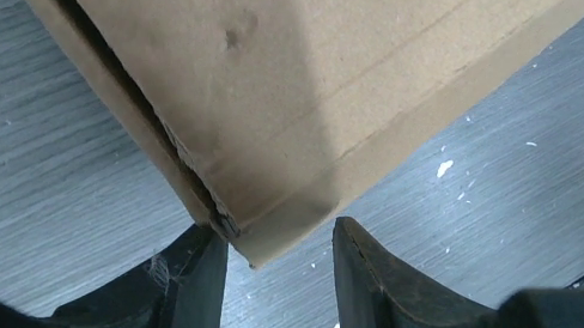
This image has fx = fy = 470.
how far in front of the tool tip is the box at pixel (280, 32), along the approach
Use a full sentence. The axial distance from the jaws to the box at pixel (280, 32) is 0.015 meters.
